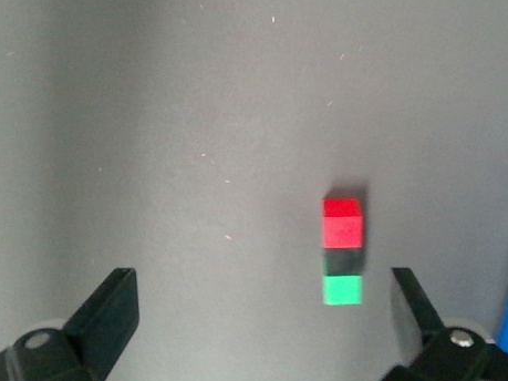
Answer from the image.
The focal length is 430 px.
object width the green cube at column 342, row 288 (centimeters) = 4
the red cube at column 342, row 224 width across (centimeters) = 4
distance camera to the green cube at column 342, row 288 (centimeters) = 42
